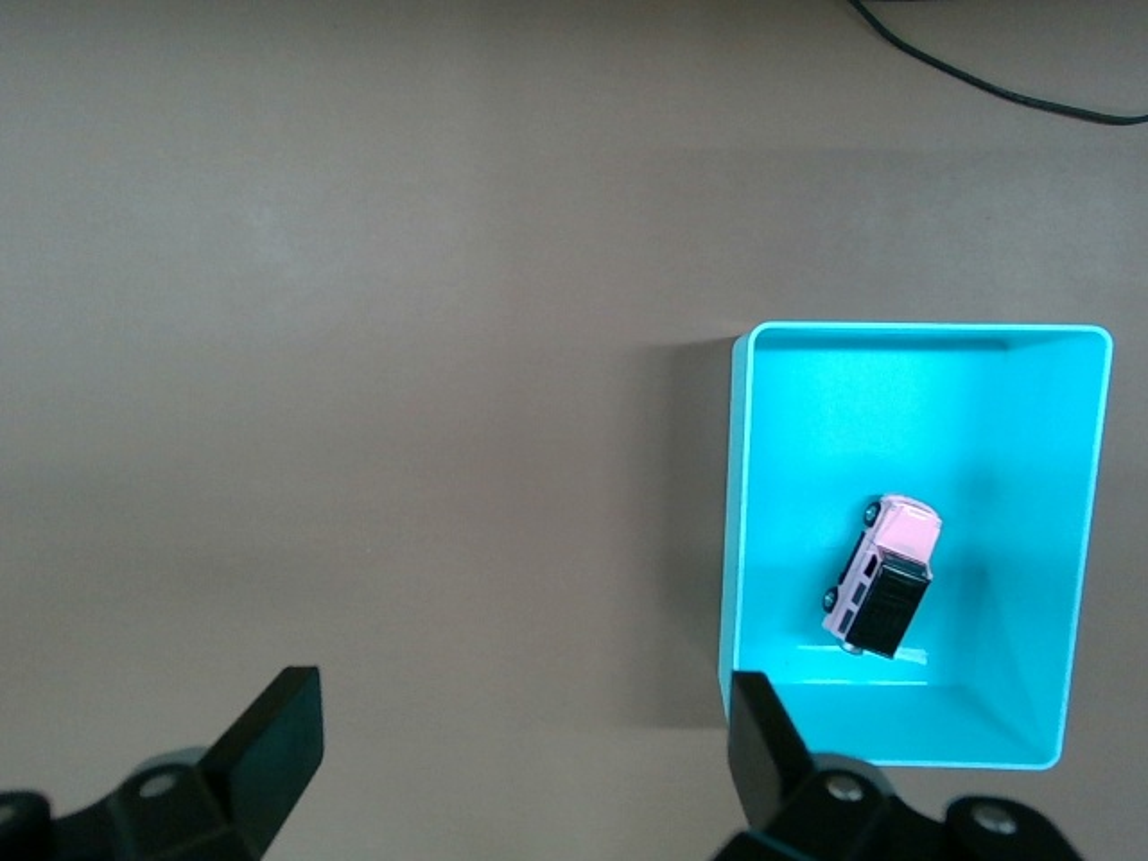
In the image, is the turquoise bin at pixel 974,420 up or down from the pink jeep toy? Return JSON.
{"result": "up"}
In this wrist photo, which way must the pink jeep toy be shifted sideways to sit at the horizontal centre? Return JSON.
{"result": "left"}
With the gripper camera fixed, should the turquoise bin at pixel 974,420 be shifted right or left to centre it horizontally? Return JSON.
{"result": "left"}
